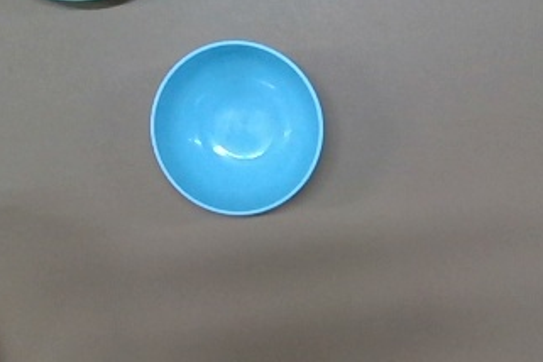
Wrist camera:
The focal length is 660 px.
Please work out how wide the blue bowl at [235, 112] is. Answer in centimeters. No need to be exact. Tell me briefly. I'd estimate 13cm.
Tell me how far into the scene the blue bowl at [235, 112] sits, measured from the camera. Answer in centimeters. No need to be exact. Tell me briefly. Approximately 55cm.
